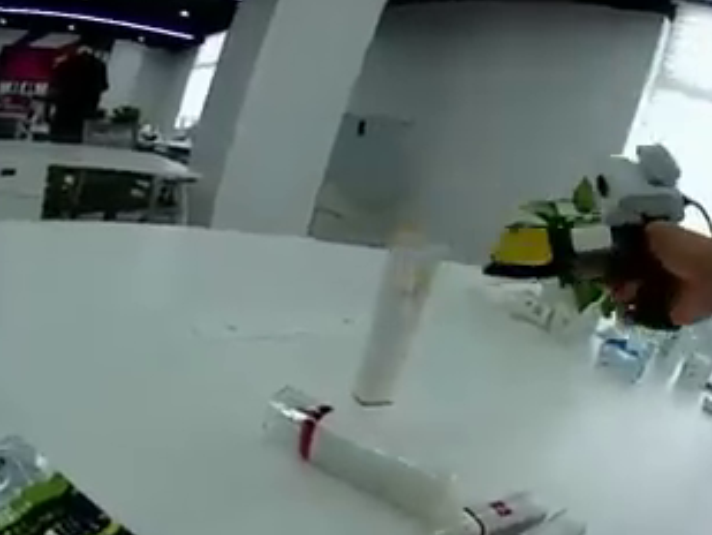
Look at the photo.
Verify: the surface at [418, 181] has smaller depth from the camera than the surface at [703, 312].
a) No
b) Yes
a
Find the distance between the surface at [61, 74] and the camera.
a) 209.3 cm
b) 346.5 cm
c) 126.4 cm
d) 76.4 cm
b
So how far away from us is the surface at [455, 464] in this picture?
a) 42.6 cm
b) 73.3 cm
a
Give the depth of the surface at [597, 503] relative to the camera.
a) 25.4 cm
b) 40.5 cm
b
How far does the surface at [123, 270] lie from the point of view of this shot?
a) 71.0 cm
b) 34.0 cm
a
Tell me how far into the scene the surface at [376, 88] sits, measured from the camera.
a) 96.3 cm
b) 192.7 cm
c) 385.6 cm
c
